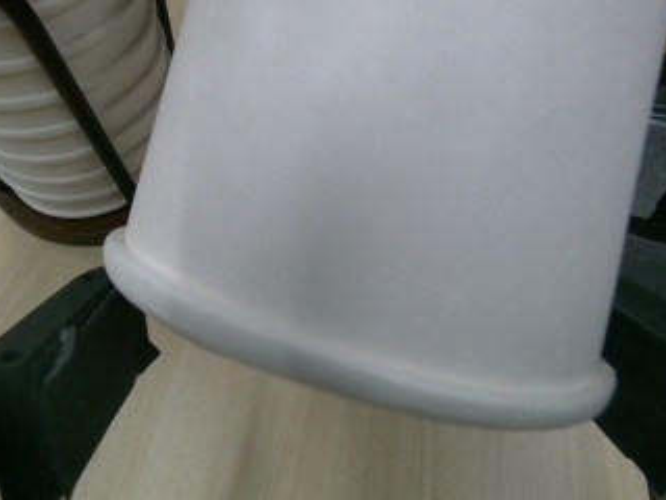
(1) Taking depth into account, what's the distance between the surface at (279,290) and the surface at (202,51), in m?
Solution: 0.037 m
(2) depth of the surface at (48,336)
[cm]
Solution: 6.0 cm
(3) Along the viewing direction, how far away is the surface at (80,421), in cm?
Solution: 6.4 cm
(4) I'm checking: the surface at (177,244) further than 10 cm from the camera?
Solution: no
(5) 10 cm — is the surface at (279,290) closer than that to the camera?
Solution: yes
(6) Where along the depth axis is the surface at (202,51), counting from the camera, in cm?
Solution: 6.4 cm
